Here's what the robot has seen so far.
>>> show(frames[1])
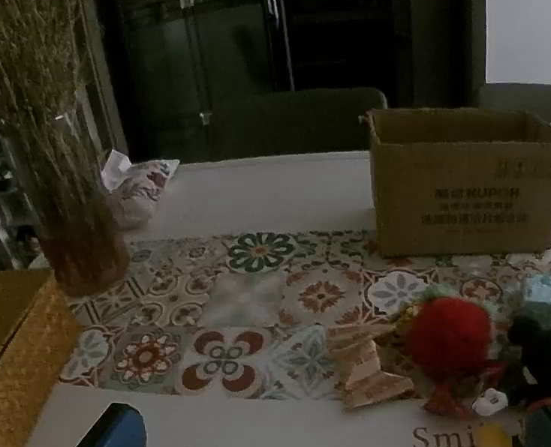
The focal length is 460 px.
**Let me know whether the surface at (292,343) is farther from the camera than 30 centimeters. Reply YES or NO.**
YES

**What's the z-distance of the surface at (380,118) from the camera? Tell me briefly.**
Estimated at 61.7 centimeters.

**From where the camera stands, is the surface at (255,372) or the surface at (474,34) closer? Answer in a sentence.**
It looks like the surface at (255,372) is nearer.

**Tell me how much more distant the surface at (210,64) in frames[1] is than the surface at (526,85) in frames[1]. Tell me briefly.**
Around 95.4 centimeters, I think.

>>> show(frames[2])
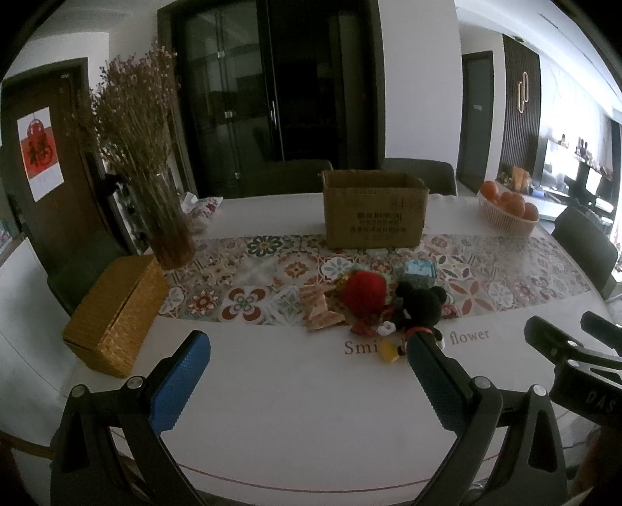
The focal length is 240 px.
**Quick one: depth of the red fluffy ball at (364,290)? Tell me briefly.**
Maybe 37.3 centimeters.

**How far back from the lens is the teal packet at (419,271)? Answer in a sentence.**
Its depth is about 44.6 centimeters.

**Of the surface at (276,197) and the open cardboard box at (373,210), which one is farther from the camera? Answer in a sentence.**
The farther one is the surface at (276,197).

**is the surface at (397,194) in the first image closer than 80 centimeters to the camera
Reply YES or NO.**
YES

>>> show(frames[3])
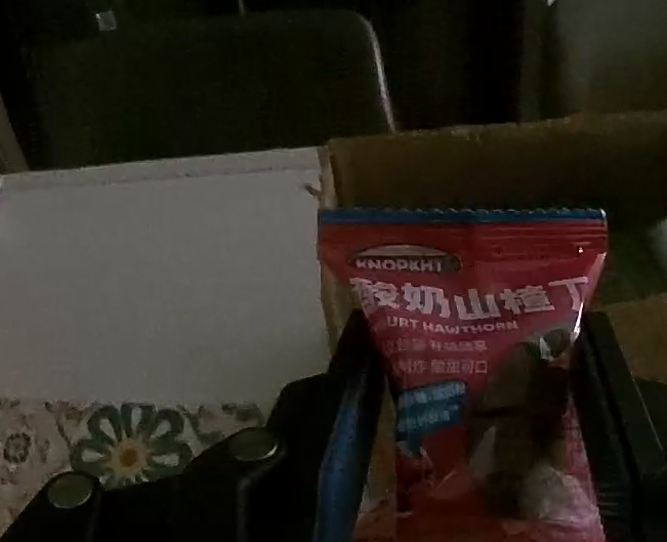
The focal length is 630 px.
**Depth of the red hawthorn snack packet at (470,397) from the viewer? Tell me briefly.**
Somewhere near 10.3 centimeters.

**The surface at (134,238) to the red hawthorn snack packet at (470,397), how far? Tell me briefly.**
Roughly 50.3 centimeters.

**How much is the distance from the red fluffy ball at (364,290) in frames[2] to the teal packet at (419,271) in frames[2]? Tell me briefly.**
About 15.6 centimeters apart.

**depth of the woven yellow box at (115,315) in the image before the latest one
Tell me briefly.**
Depth: 30.8 centimeters.

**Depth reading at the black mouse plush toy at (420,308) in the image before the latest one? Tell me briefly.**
Depth: 32.7 centimeters.

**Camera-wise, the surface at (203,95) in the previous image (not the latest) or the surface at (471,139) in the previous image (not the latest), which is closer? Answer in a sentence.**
The closer one is the surface at (203,95) in the previous image (not the latest).

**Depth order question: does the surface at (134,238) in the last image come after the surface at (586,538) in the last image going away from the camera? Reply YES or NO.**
YES

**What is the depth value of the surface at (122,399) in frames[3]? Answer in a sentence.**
That's 43.4 centimeters.

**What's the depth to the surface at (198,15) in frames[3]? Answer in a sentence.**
It's roughly 149.0 centimeters from the lens.

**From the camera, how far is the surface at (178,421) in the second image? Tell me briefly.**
Looks like 26.2 centimeters.

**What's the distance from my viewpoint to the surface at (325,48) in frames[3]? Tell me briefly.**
Maybe 60.1 centimeters.

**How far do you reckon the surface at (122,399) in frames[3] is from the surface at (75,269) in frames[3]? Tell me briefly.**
Estimated: 15.9 centimeters.

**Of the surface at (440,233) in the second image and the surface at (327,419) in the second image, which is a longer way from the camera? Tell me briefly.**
Looks like the surface at (440,233) in the second image.

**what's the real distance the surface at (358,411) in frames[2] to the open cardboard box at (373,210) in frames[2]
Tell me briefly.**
Roughly 39.1 centimeters.

